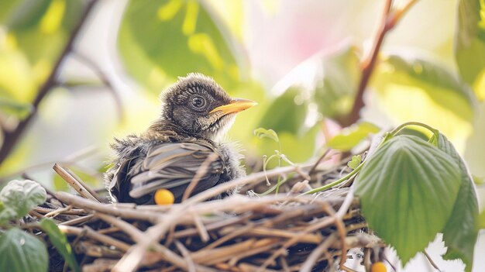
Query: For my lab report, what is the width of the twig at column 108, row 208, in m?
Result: About 0.004 m.
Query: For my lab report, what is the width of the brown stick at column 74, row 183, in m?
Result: About 0.004 m.
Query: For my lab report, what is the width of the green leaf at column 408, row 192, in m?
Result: About 0.052 m.
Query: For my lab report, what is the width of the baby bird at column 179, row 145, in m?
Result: About 0.052 m.
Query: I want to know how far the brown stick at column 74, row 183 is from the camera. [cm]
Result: About 48.7 cm.
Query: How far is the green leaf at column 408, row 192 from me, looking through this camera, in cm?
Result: About 40.2 cm.
